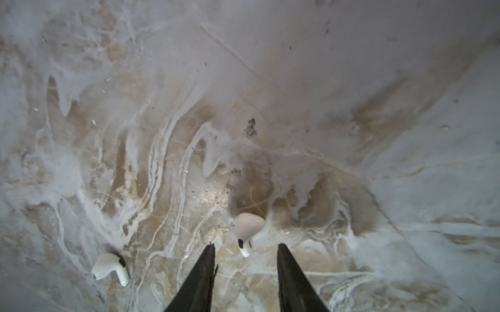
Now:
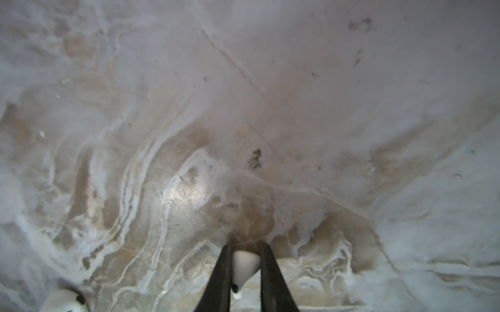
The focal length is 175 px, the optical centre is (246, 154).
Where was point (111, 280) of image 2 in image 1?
[144, 245]
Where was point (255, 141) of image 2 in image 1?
[249, 111]
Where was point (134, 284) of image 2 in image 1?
[162, 249]
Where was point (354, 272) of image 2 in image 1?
[355, 234]
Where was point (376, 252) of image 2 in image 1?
[375, 212]
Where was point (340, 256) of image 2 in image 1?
[339, 217]
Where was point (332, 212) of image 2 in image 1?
[325, 172]
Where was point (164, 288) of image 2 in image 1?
[186, 253]
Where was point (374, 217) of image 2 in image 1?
[366, 175]
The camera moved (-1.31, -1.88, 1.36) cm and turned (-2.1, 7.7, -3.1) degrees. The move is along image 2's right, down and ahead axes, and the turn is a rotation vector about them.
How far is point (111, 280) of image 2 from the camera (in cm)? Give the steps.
Match in image 1: (144, 245)
Lens distortion: small, but non-square pixels can throw off triangulation
Estimated depth ≈ 11.0 cm
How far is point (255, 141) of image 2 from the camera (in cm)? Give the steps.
Match in image 1: (249, 111)
Lens distortion: small
Without the rotation = (249, 111) rotated by (2.1, -7.7, 3.1) degrees = (228, 103)
Parallax in y = 103 − 141 = -38 px
Pixels from centre = 103 − 154 = -51 px
Depth = (focal length × move down − pixels from centre × move ahead) / parallax = (175 × (-1.88) − (-51) × 1.36) / (-38) = (-329 − (-69.36)) / (-38) = -259.64 / (-38) = 6.8 cm
